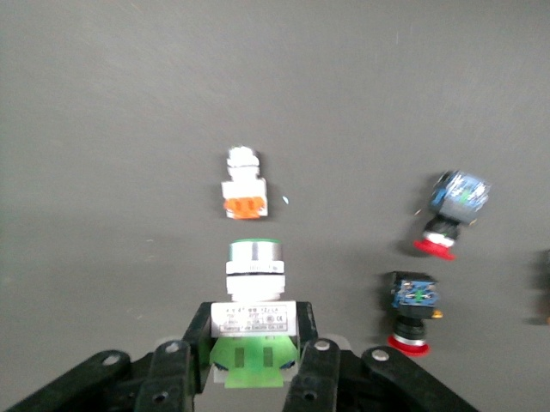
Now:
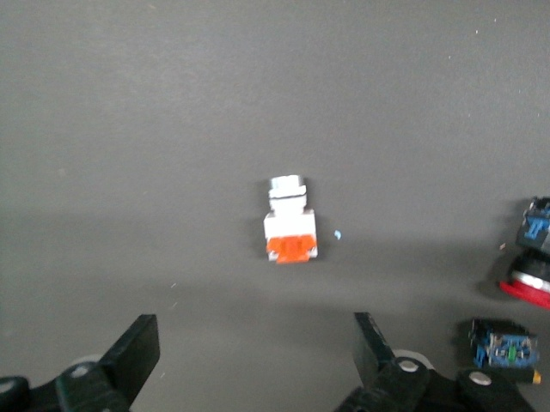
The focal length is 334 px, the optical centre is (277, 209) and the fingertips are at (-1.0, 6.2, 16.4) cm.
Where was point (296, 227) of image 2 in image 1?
[249, 190]
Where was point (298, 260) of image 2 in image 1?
[251, 217]
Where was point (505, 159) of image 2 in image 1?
[421, 141]
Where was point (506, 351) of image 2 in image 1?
[414, 294]
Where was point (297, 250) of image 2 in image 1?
[250, 209]
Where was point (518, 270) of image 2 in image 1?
[426, 230]
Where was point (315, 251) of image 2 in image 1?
[265, 212]
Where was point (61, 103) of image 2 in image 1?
[58, 85]
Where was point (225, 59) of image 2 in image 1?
[195, 52]
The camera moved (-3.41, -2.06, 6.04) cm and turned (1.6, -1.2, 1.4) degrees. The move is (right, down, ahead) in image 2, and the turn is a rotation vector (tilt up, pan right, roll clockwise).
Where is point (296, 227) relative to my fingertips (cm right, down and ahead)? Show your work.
Match in image 1: (249, 190)
Lens distortion: small
Corrected for the turn = (249, 190) rotated by (-1.6, 1.2, -1.4) degrees = (256, 200)
Parallax in x = 256 - 296 = -40 px
Pixels from centre = 256 - 277 = -21 px
Depth = (focal length * move right - pixels from centre * move ahead) / parallax = (334 * (-3.41) - (-21) * 6.04) / (-40) = (-1138.94 - (-126.84)) / (-40) = -1012.1 / (-40) = 25.3 cm
Right of the camera = (x - centre x) * depth / focal length = (296 - 277) * 25.3 / 334 = 1.4 cm
Down from the camera = (y - centre y) * depth / focal length = (227 - 209) * 25.3 / 334 = 1.4 cm
From the fingertips = (right, down, depth) - fingertips = (1.4, 1.4, 25.3) - (-1.0, 6.2, 16.4) = (2.4, -4.8, 8.9) cm
Between the fingers? no
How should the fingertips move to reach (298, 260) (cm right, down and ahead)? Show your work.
Match in image 1: (251, 217)
Lens distortion: small
Corrected for the turn = (251, 217) rotated by (-1.6, 1.2, -1.4) degrees = (258, 227)
Parallax in x = 258 - 298 = -40 px
Pixels from centre = 258 - 277 = -19 px
Depth = (focal length * move right - pixels from centre * move ahead) / parallax = (334 * (-3.41) - (-19) * 6.04) / (-40) = (-1138.94 - (-114.76)) / (-40) = -1024.18 / (-40) = 25.6 cm
Right of the camera = (x - centre x) * depth / focal length = (298 - 277) * 25.6 / 334 = 1.6 cm
Down from the camera = (y - centre y) * depth / focal length = (260 - 209) * 25.6 / 334 = 3.9 cm
From the fingertips = (right, down, depth) - fingertips = (1.6, 3.9, 25.6) - (-1.0, 6.2, 16.4) = (2.6, -2.3, 9.2) cm
Between the fingers? no
